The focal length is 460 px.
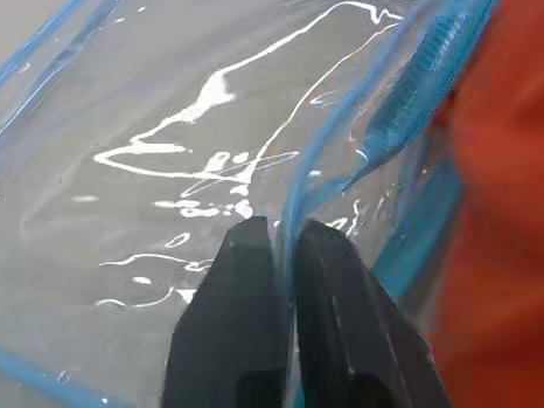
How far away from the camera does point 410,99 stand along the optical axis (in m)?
0.114

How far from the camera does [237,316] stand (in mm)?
63

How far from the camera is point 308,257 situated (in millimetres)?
79

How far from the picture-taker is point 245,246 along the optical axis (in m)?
0.077

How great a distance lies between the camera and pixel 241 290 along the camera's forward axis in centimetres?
6.8

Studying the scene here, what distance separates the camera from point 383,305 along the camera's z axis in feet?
0.227

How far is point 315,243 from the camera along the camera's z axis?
0.080m

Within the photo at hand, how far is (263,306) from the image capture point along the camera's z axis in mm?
65

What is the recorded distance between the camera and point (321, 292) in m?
0.071
